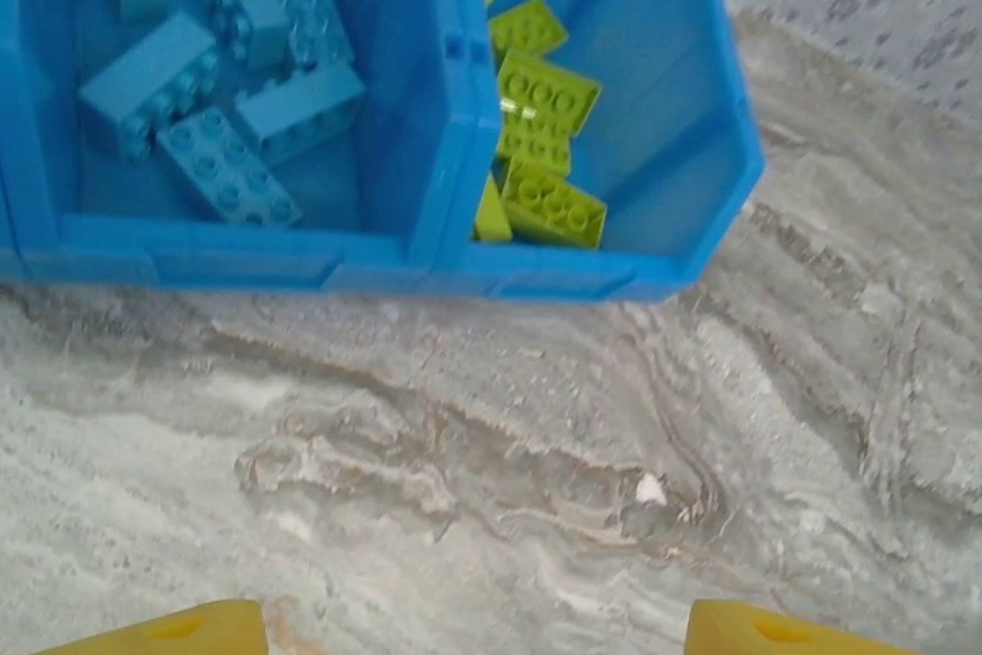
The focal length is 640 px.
[request] Pulling a string tight with the green brick at 536,89 as the anchor and the light blue lego at 161,81 as the far end, which way does it stretch in the image, right or left?
[reply] left
[request] Would a small move of the gripper to the camera's left take it farther from the light blue lego at 161,81?
[reply] no
[request] To list the small blue lego at 306,110 ahead of the green brick at 536,89 when naming things across the image from one edge to the other, which edge, left or right, do you begin at?
[reply] left
